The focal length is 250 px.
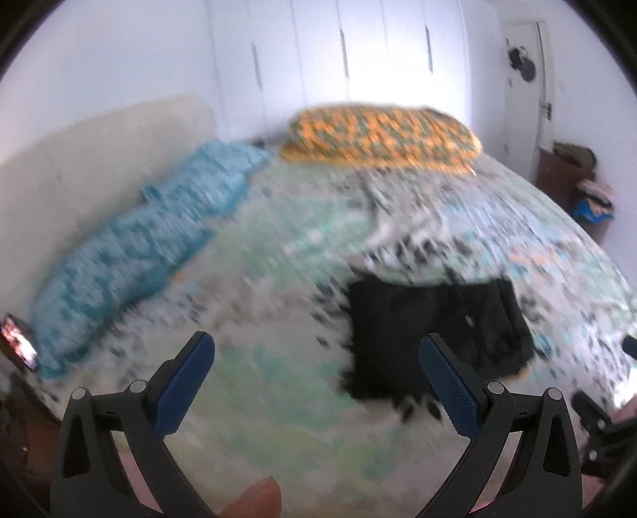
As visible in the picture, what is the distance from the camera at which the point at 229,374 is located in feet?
1.168

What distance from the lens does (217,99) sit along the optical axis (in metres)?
1.732

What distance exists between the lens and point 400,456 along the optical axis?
0.227m

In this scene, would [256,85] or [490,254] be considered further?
[256,85]

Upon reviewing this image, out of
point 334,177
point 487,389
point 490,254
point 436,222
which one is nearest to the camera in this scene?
point 487,389

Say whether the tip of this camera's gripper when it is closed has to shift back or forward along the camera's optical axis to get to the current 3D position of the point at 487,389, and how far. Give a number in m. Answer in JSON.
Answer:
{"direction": "back", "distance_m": 0.070}

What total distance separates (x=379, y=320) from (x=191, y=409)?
342 mm

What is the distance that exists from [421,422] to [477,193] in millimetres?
848

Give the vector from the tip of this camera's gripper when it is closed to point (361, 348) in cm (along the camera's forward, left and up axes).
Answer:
(22.8, -7.2, -9.6)

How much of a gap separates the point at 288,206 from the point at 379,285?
465 millimetres

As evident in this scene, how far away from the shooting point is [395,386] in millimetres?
300

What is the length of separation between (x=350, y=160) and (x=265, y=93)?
1363 millimetres

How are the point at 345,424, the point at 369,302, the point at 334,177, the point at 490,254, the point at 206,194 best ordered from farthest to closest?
the point at 334,177
the point at 206,194
the point at 490,254
the point at 369,302
the point at 345,424

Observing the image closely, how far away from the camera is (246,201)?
877 millimetres

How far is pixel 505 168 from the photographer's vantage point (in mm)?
990

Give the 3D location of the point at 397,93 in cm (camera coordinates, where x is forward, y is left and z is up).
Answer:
(168.6, -71.8, 148.6)

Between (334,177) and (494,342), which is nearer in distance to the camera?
(494,342)

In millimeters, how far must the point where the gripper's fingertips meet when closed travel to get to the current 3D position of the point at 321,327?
305

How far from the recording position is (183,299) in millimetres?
503

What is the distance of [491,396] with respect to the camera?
0.186ft

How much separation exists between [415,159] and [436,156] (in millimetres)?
106

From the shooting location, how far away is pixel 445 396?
75 mm

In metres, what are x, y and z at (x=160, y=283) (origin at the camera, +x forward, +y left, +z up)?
(0.530, 0.387, -0.049)

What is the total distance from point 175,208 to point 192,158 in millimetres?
594

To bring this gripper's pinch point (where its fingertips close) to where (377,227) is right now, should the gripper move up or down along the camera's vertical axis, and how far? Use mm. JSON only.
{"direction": "up", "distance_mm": 133}

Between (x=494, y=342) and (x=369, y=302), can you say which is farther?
(x=369, y=302)

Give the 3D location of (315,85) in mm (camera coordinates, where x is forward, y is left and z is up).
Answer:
(1710, -5, 1518)
